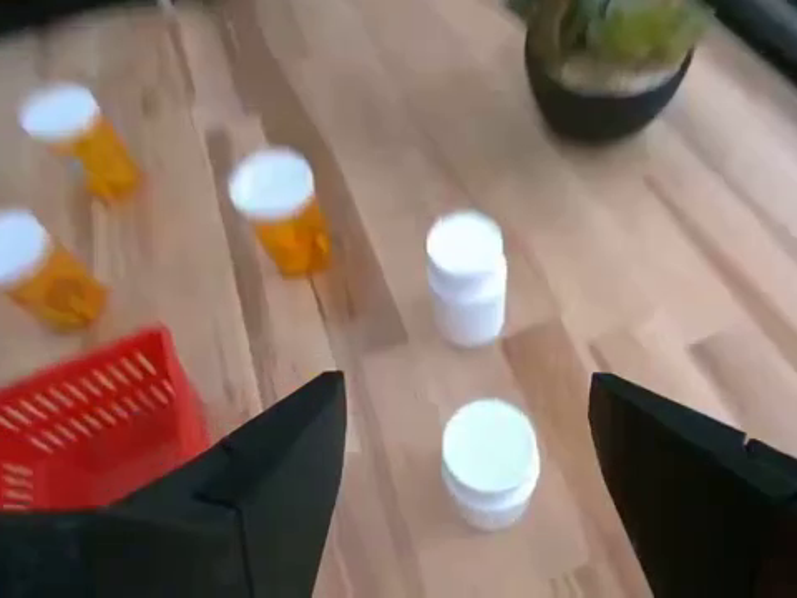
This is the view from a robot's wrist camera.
horizontal and vertical end effector correction for the round white cap at (x=273, y=181) - left by 9.3 centimeters and up by 1.3 centimeters
end effector to the bottle at (x=465, y=240) axial - 14.7 centimeters
forward reach from the jaw tips to the basket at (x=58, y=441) - 13.6 centimeters
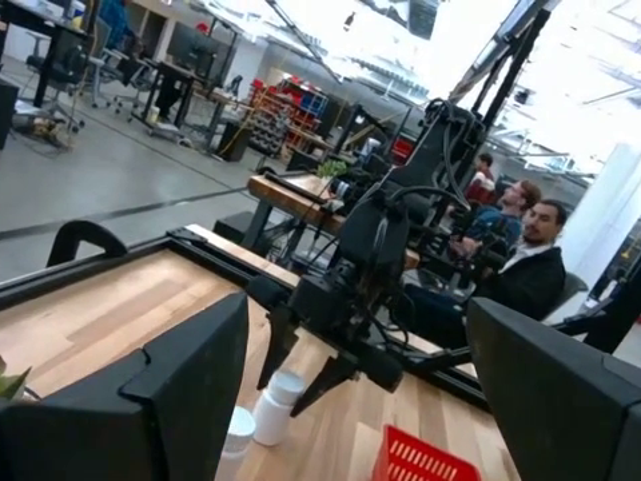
horizontal and vertical end effector correction for the white cap at (x=243, y=425) - left by 7.8 centimeters and down by 20.8 centimeters
end effector to the white cap at (x=243, y=425) axial - 18.9 centimeters
forward reach from the jaw tips to the red basket at (x=411, y=460) - 25.6 centimeters
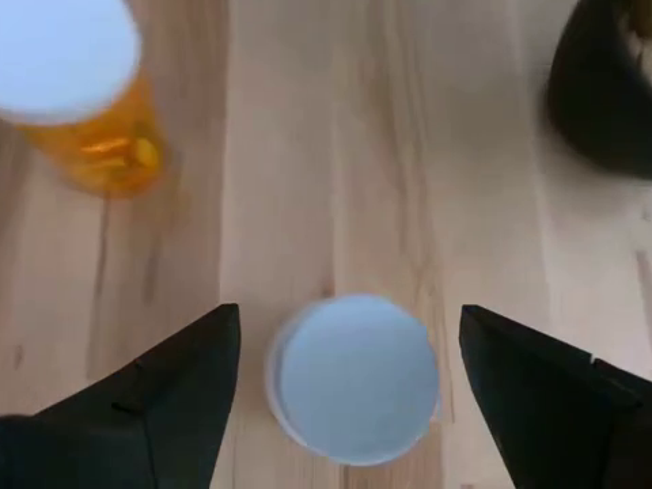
horizontal and vertical end effector correction for the round white cap at (x=40, y=55) - left by 7.9 centimeters and up by 6.2 centimeters
end effector to the round white cap at (x=40, y=55) axial - 2.2 centimeters
